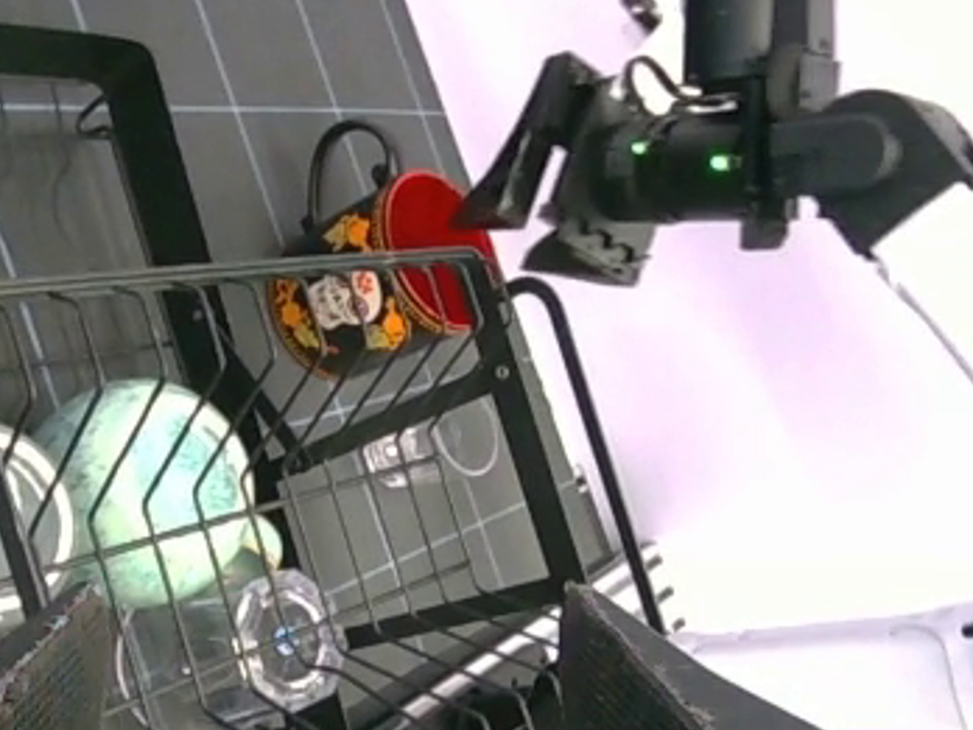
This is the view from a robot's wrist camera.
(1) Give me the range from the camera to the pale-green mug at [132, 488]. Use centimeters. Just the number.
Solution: 47.5
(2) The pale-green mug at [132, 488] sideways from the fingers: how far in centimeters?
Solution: left by 9.1
